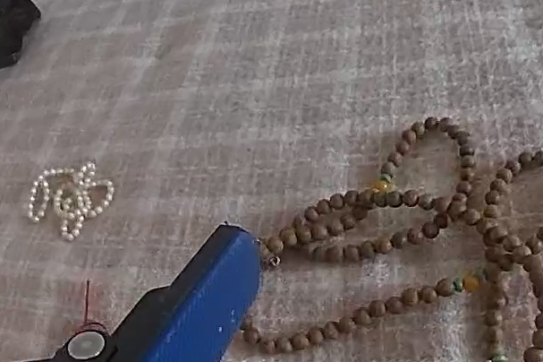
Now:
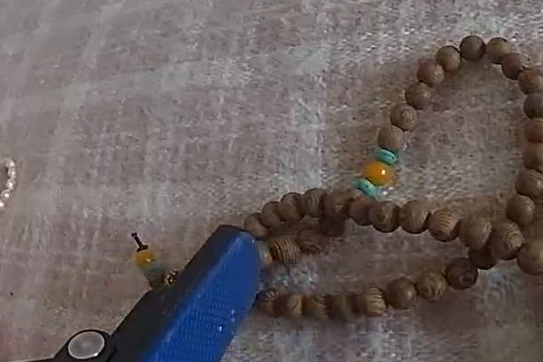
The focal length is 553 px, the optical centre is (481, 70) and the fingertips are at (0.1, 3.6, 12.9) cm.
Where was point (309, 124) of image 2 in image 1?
[339, 162]
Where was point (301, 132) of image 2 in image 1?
[334, 166]
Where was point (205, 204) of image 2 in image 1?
[271, 205]
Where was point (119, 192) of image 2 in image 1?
[207, 200]
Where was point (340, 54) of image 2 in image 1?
[356, 126]
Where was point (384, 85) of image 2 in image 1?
[383, 143]
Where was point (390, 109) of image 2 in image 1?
[387, 155]
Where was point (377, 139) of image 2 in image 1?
[379, 170]
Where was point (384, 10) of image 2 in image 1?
[382, 104]
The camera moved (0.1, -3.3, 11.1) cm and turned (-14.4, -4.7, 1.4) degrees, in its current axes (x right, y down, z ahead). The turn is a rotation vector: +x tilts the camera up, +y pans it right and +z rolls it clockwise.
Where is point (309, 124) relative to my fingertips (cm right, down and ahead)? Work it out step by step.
Same point in image 1: (339, 162)
Lens distortion: small
Without the rotation = (339, 162) rotated by (14.4, 4.7, -1.4) degrees = (388, 24)
Parallax in y = 24 - 124 = -100 px
Pixels from centre = 24 - 70 = -46 px
Depth = (focal length · move down - pixels from centre · move ahead) / parallax = (553 · (-3.3) - (-46) · 11.1) / (-100) = (-1824.9 - (-510.6)) / (-100) = -1314.3 / (-100) = 13.1 cm
Right of the camera = (x - centre x) · depth / focal length = (309 - 481) · 13.1 / 553 = -4.1 cm
Down from the camera = (y - centre y) · depth / focal length = (124 - 70) · 13.1 / 553 = 1.3 cm
Offset = (right, down, depth) - fingertips = (-4.1, 1.3, 13.1) - (0.1, 3.6, 12.9) = (-4.2, -2.3, 0.2) cm
Between the fingers? no
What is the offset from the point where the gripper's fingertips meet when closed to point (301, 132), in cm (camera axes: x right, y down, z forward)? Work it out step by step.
Same point in image 1: (334, 166)
Lens distortion: small
Without the rotation = (334, 166) rotated by (14.4, 4.7, -1.4) degrees = (384, 28)
Parallax in y = 28 - 132 = -104 px
Pixels from centre = 28 - 70 = -42 px
Depth = (focal length · move down - pixels from centre · move ahead) / parallax = (553 · (-3.3) - (-42) · 11.1) / (-104) = (-1824.9 - (-466.2)) / (-104) = -1358.7 / (-104) = 13.1 cm
Right of the camera ≈ -4.4 cm
Down from the camera ≈ 1.5 cm
Offset = (right, down, depth) - fingertips = (-4.4, 1.5, 13.1) - (0.1, 3.6, 12.9) = (-4.5, -2.1, 0.2) cm
Between the fingers? no
